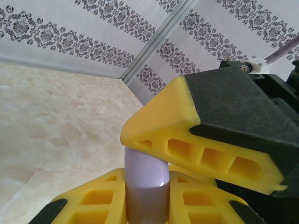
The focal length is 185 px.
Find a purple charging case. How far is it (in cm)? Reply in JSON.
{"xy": [145, 163], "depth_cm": 7.6}
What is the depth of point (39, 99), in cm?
37.4
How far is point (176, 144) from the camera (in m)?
0.076
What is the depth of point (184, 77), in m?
0.086
